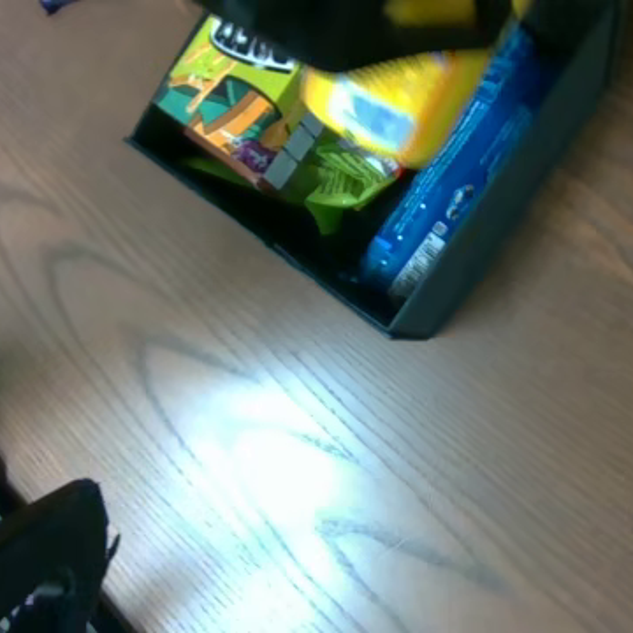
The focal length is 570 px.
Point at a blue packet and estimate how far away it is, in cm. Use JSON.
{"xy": [447, 187], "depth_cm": 29.9}
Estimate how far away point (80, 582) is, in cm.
9.0
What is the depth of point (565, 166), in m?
0.323
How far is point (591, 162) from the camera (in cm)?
31.9
